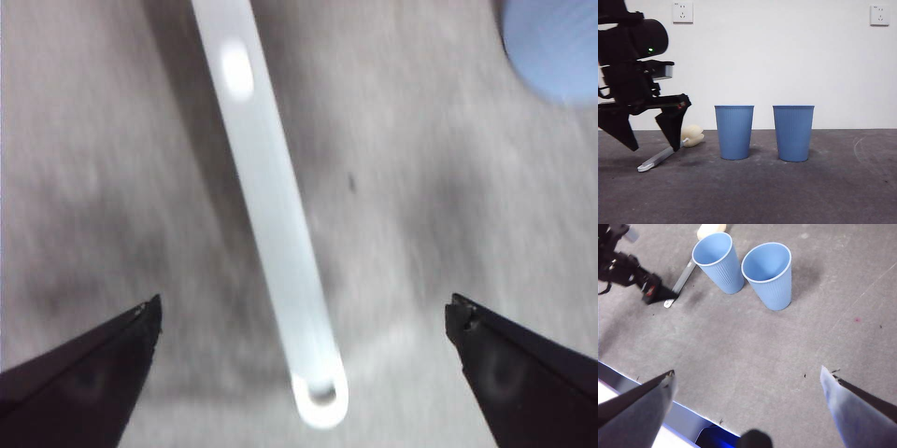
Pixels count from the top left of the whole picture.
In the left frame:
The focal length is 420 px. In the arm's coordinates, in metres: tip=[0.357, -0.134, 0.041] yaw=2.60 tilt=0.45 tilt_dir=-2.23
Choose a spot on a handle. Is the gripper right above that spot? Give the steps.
Handle: at (272, 215)
Where the gripper would land: (303, 305)
Offset right in the picture ≈ -0.010 m
Offset up in the picture ≈ 0.031 m
Picture right, in the arm's axes = (cos(yaw), sin(yaw)) = (cos(2.60), sin(2.60)) = (-0.857, 0.516)
Picture up, in the arm's axes = (-sin(yaw), cos(yaw)) = (-0.516, -0.857)
Move = offset right · picture right + offset up · picture up = -0.010 · (-0.857, 0.516) + 0.031 · (-0.516, -0.857) = (-0.007, -0.032) m
Target = tip + move = (0.357, -0.134) + (-0.007, -0.032) = (0.350, -0.166) m
Length of the move = √((-0.007)² + (-0.032)²) = 0.033 m
Lined up (within 0.02 m)? 0.033 ≥ 0.02, so no
